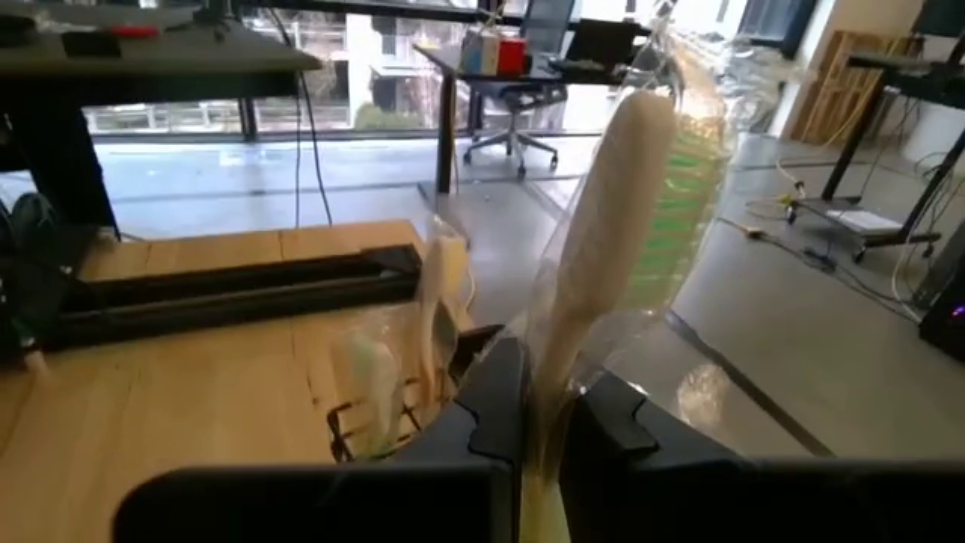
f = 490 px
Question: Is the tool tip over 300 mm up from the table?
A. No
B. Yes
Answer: A

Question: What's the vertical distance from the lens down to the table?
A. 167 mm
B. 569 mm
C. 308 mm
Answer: C

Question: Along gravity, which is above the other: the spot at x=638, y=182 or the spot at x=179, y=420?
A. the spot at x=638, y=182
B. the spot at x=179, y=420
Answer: A

